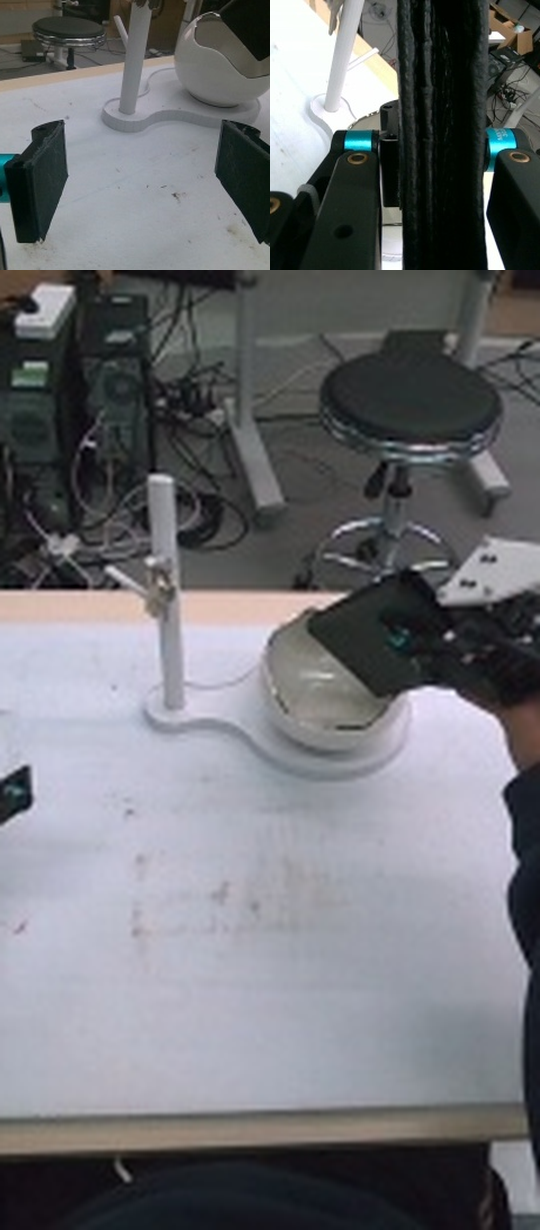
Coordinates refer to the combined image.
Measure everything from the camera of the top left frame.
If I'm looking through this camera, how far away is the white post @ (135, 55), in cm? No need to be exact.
Roughly 26 centimeters from the viewpoint.
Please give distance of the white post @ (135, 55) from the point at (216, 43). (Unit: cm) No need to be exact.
That's roughly 16 centimeters.
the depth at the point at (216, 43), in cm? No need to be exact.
It's roughly 37 centimeters from the lens.
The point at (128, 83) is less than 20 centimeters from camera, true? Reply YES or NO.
NO.
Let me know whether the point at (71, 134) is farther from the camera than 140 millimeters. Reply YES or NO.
YES.
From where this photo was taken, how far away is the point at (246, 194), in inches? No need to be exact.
It's roughly 4 inches from the lens.
